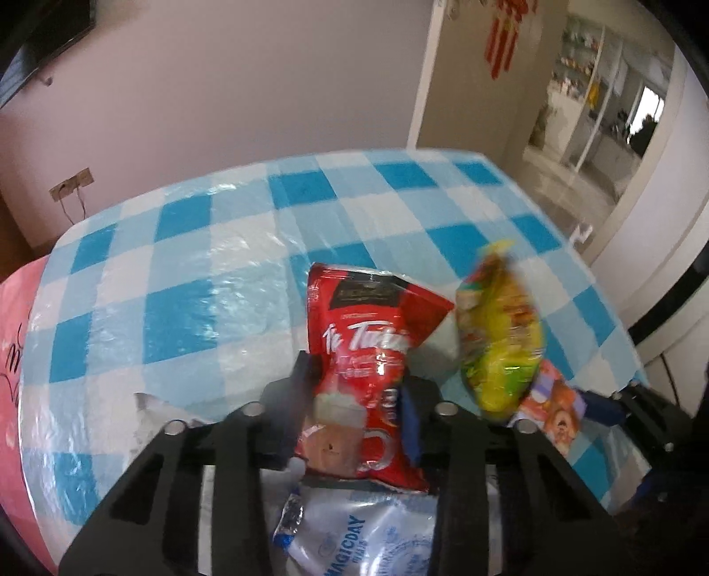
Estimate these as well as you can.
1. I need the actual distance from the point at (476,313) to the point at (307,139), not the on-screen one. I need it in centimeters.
roughly 125.1cm
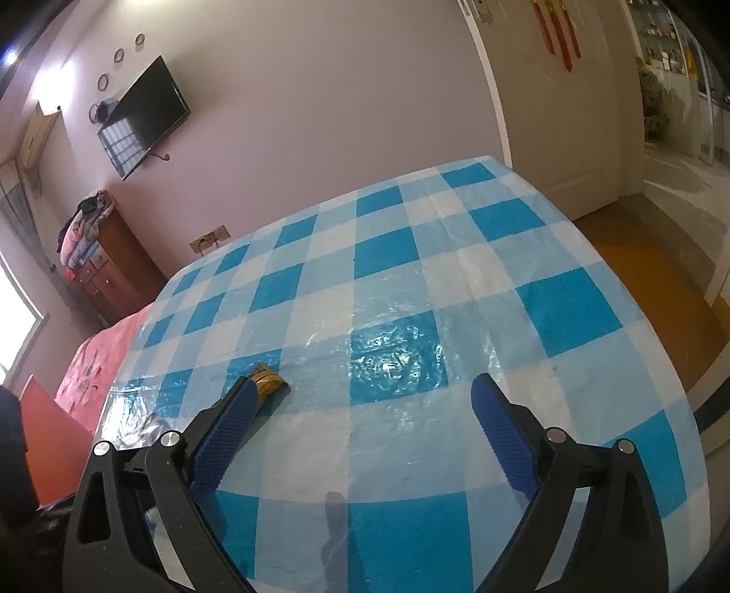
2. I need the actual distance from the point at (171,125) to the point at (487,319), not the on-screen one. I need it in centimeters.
roughly 162.9cm
